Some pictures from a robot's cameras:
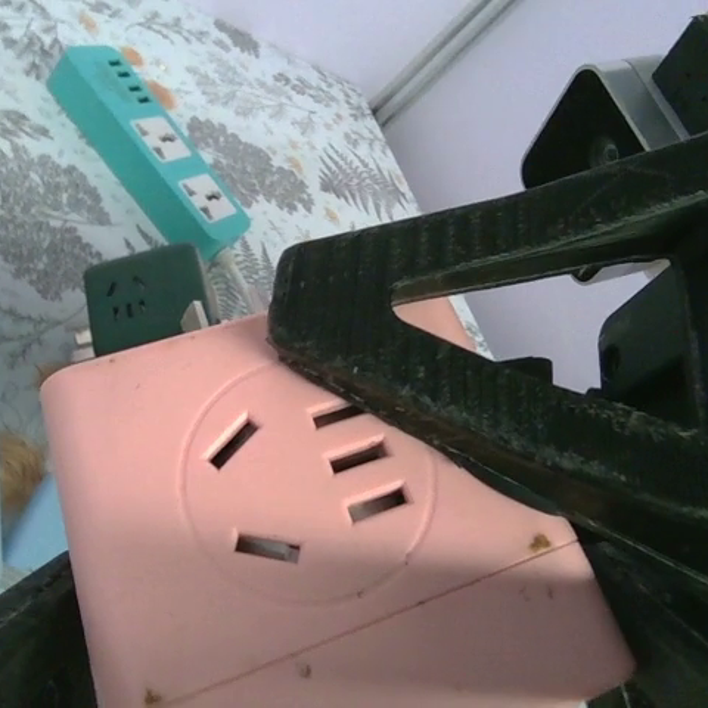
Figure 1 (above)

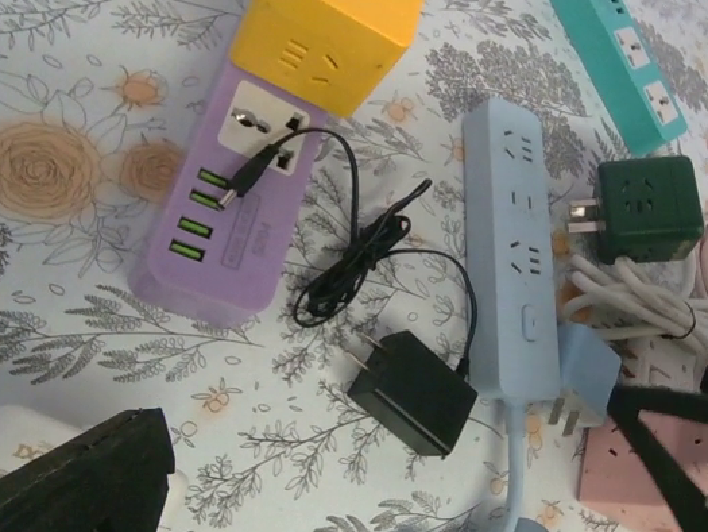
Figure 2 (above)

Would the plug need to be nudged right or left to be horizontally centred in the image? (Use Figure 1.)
right
